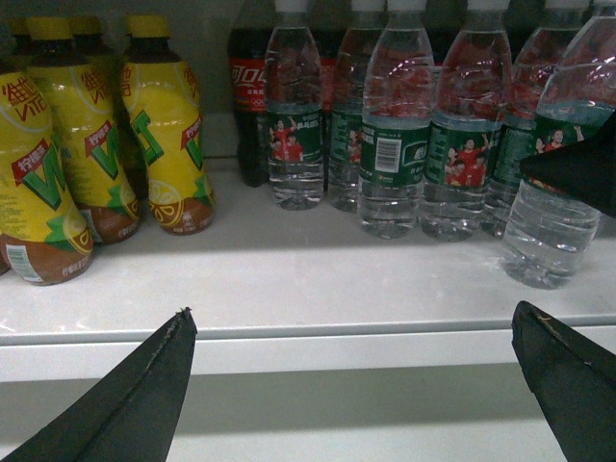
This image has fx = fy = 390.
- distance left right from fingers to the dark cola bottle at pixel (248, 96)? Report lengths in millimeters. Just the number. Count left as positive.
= +84
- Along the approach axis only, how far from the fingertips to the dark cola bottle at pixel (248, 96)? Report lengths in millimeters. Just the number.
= 396
